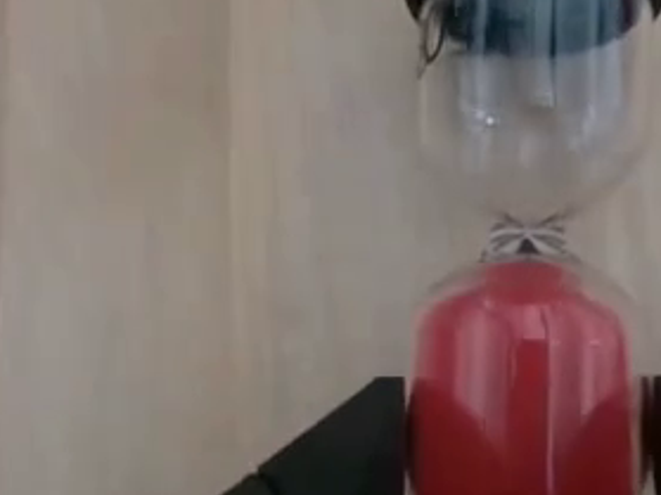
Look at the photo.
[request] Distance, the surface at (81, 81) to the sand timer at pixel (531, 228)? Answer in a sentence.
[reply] It comes to 8.9cm.
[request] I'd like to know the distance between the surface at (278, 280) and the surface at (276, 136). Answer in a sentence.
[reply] My estimate is 2.6cm.
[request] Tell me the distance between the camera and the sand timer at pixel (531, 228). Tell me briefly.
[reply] Close to 11.0cm.
